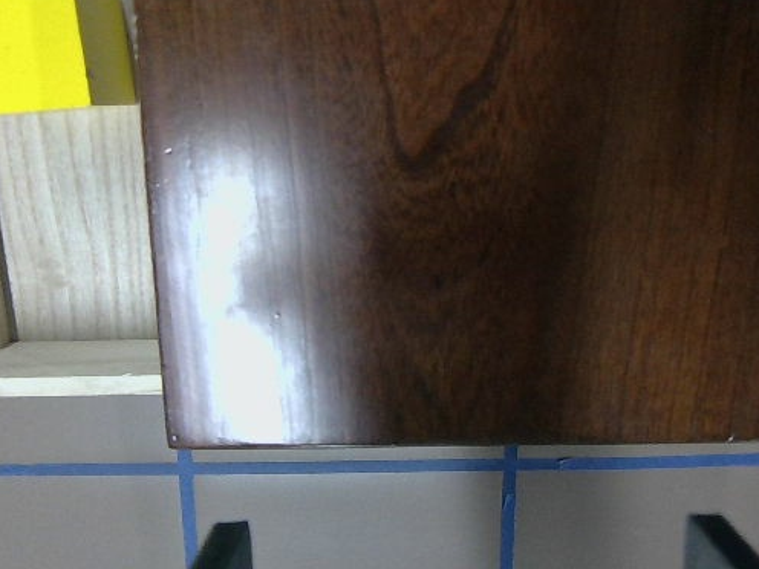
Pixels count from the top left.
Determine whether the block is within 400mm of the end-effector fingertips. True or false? true
